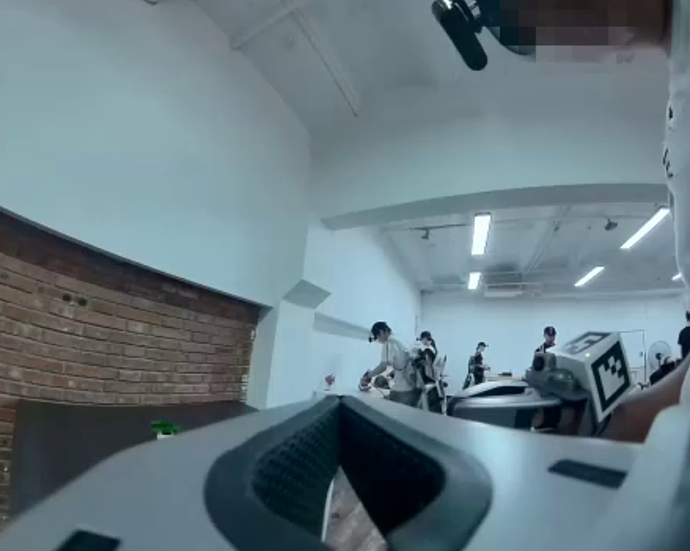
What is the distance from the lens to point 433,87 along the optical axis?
169.6cm

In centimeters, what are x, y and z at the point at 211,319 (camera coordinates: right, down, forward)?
(-79.0, 26.1, 127.3)

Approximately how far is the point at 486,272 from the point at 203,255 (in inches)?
216.89

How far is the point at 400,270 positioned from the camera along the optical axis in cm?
441.1

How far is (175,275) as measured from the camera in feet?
3.214

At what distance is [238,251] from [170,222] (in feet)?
1.422

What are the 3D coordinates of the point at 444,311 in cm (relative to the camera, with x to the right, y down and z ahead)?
(241.3, 87.3, 553.8)

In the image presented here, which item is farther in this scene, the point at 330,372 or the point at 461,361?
the point at 461,361

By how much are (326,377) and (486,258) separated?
391.4 cm

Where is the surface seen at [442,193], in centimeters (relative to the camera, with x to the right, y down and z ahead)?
(61.1, -51.1, 139.6)

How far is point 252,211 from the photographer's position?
1.434 m

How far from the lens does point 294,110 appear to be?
1848 millimetres

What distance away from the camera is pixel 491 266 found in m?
4.644

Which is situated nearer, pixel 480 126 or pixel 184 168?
pixel 184 168

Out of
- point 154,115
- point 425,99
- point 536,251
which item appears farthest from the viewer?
point 536,251

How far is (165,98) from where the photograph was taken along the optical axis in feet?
2.849

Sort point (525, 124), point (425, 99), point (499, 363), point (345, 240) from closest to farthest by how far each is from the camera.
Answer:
1. point (525, 124)
2. point (425, 99)
3. point (345, 240)
4. point (499, 363)

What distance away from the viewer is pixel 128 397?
2.575ft

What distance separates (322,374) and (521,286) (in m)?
5.080

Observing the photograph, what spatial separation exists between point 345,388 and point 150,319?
2.042 meters

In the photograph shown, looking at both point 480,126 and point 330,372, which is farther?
point 330,372

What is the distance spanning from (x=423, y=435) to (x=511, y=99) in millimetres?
2242

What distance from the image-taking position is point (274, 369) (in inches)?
57.34
